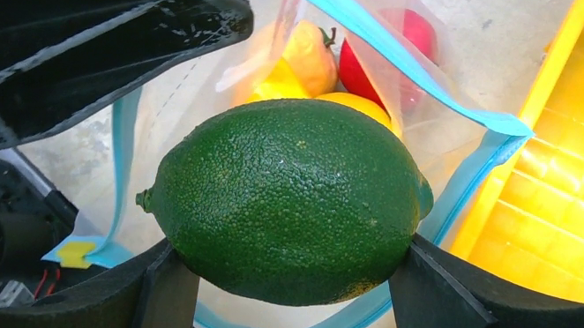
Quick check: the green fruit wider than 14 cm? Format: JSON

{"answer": false}

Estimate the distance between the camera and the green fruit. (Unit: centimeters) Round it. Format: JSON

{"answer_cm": 9}

